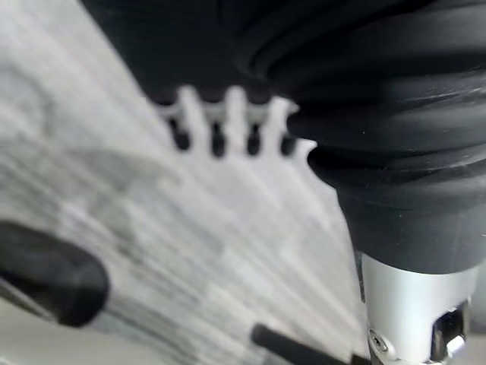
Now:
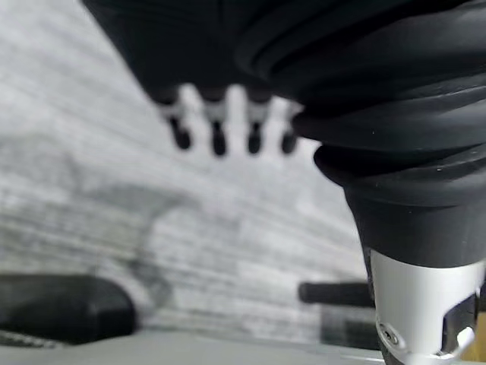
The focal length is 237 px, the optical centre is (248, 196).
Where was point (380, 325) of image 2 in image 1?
on the gripper
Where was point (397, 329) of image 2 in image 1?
on the gripper
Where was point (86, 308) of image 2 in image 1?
[66, 275]
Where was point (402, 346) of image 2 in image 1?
on the gripper
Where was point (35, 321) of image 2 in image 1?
[20, 271]
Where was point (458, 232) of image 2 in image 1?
on the gripper
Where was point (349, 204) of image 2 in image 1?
on the gripper
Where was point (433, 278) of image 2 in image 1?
on the gripper
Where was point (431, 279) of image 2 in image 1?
on the gripper
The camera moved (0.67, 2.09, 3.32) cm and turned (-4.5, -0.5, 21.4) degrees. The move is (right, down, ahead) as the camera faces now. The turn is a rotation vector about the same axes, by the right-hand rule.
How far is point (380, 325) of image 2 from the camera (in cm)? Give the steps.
Same point in image 1: it moves with the camera, so can't triangulate
Estimated depth ≈ 11.1 cm
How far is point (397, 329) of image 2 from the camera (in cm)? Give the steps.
Same point in image 1: it moves with the camera, so can't triangulate
Estimated depth ≈ 10.3 cm
